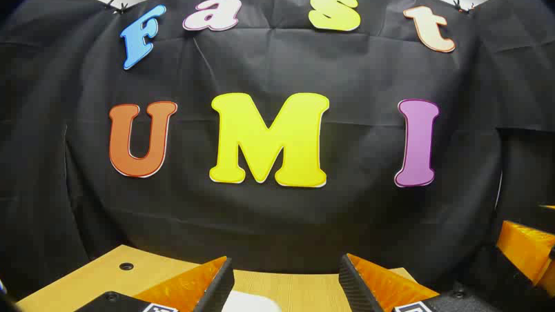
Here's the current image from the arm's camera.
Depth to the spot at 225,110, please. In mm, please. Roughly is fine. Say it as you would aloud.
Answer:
Five hundred seventy-seven millimetres.
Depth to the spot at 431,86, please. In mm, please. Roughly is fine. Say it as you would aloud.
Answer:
Five hundred twenty millimetres.
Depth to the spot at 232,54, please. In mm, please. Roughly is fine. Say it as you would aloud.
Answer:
Five hundred seventy-six millimetres.
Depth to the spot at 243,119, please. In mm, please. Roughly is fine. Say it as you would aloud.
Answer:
Five hundred seventy-two millimetres.
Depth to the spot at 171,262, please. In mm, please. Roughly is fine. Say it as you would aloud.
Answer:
Five hundred seventy-five millimetres.
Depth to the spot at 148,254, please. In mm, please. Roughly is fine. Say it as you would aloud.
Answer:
Five hundred ninety-six millimetres.
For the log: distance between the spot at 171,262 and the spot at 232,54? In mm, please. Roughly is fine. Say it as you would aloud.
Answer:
Seven hundred sixty millimetres.
